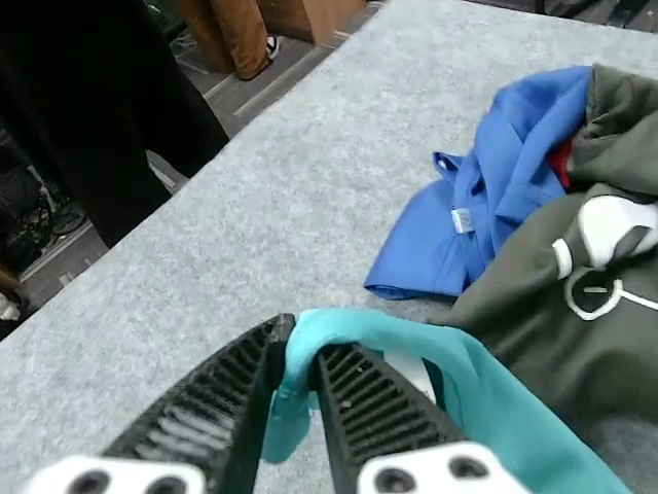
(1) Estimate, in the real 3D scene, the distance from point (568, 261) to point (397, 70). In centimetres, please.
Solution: 31.0
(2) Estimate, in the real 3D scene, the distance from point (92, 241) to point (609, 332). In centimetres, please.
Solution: 174.6
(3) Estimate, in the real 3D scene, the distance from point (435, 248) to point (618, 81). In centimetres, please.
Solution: 13.4
